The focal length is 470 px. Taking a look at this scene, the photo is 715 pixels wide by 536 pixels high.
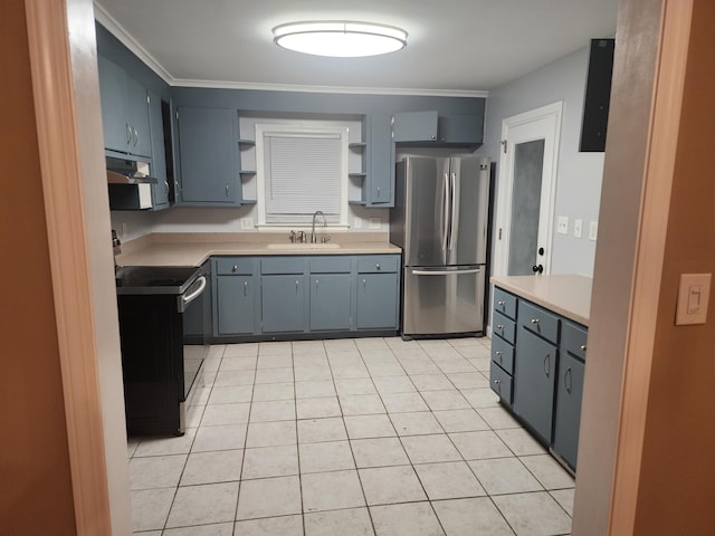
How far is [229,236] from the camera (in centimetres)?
482

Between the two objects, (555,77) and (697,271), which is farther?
(555,77)

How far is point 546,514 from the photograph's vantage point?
6.98 feet

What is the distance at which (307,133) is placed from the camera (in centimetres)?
481

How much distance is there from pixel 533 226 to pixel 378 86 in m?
1.95

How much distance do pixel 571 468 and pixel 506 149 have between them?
2823mm

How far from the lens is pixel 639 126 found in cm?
98

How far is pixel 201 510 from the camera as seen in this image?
6.96 feet

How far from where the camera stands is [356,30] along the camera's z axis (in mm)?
2797

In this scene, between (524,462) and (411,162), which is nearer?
(524,462)

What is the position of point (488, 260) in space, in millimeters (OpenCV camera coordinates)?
(1288, -71, 4645)

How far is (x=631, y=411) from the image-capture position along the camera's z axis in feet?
3.53

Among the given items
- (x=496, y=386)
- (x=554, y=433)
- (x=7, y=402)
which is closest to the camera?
(x=7, y=402)

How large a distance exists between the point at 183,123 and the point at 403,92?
6.86 ft

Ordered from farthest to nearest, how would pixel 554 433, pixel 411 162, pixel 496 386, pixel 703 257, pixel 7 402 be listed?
1. pixel 411 162
2. pixel 496 386
3. pixel 554 433
4. pixel 703 257
5. pixel 7 402

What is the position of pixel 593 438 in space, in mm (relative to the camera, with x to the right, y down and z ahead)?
(581, 419, 1163)

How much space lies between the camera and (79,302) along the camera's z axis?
34.9 inches

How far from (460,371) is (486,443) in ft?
3.64

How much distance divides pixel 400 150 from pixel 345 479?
348 centimetres

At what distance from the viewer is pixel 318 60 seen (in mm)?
3576

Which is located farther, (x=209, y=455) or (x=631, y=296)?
(x=209, y=455)

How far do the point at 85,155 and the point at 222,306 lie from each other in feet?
11.6

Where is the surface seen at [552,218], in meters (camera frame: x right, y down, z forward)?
(1.45, -0.37, 3.51)
